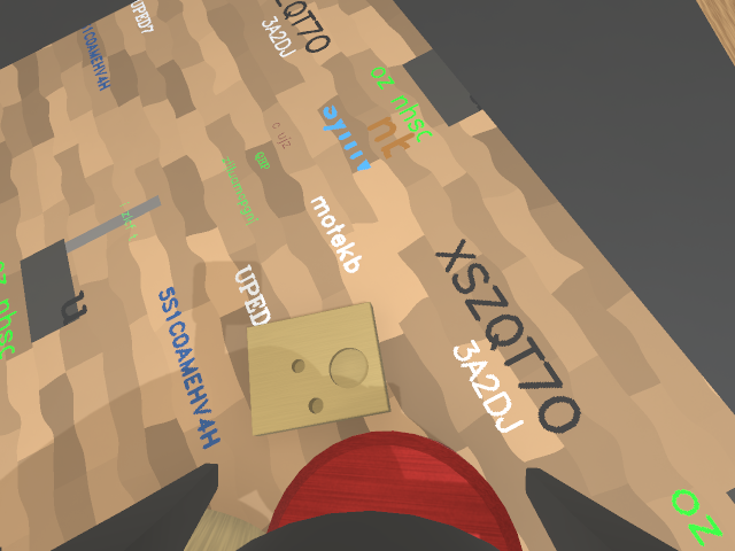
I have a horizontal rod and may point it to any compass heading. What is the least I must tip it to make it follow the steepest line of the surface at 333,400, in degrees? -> 0
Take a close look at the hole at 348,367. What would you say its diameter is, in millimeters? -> 22
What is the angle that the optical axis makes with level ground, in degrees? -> 67
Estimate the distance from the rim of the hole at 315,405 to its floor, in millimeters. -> 7
